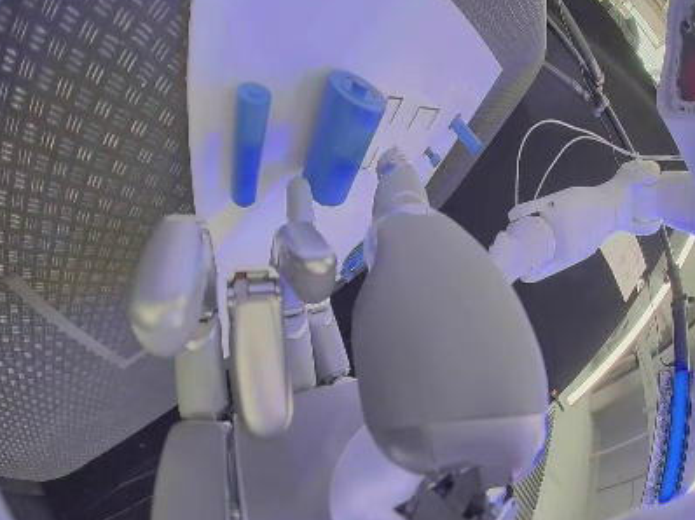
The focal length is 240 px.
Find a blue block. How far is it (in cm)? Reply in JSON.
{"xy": [250, 100], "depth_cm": 8.1}
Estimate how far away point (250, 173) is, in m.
0.103
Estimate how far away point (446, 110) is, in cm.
24.4
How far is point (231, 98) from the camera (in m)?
0.088
